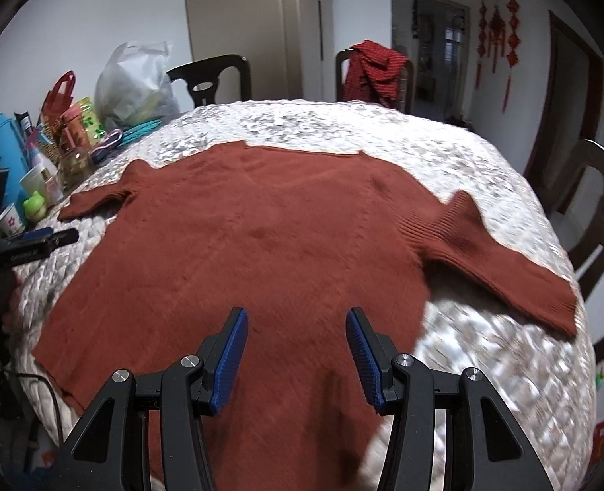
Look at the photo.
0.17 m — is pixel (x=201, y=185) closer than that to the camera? No
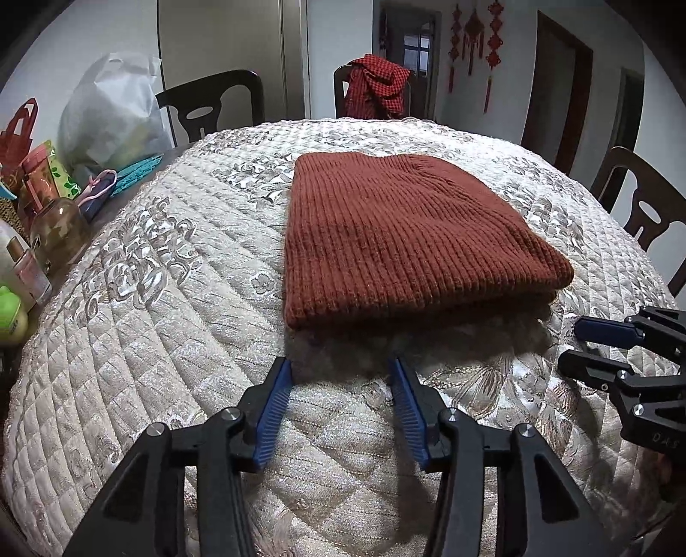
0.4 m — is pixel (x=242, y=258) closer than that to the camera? Yes
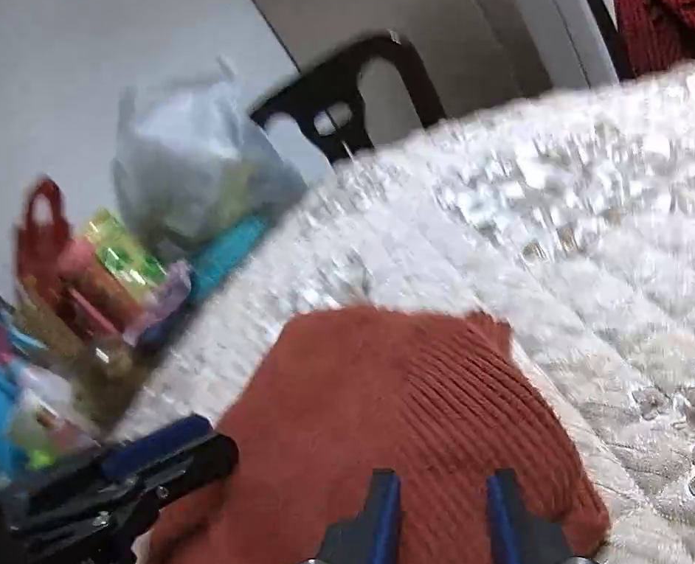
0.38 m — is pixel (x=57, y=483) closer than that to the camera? Yes
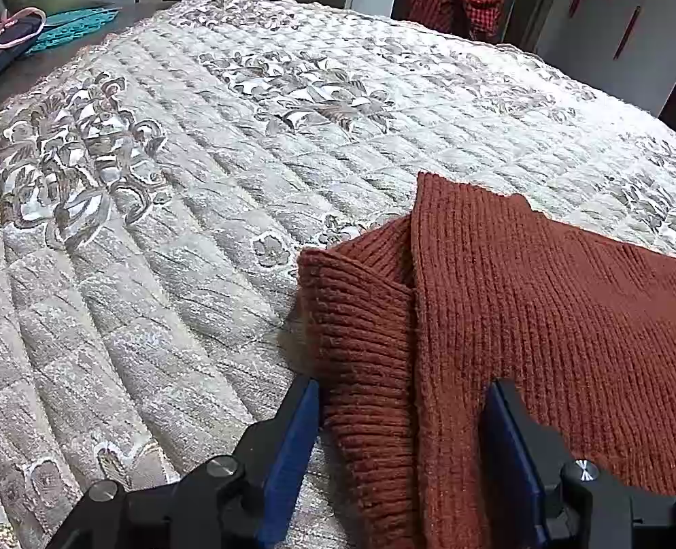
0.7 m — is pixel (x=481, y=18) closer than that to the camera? No
